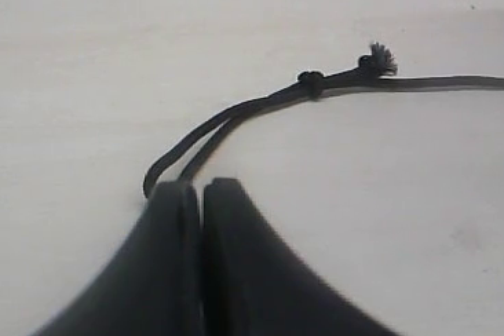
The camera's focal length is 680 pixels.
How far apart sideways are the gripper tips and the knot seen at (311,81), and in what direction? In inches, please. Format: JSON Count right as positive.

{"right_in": 3.3}

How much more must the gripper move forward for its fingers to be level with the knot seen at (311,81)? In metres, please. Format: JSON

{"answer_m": 0.356}

